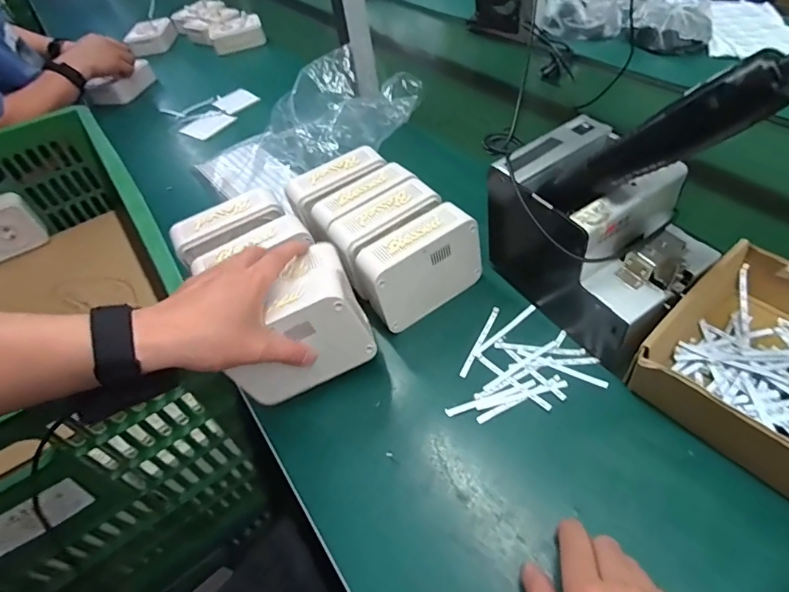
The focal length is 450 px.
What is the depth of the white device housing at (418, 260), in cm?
48.5
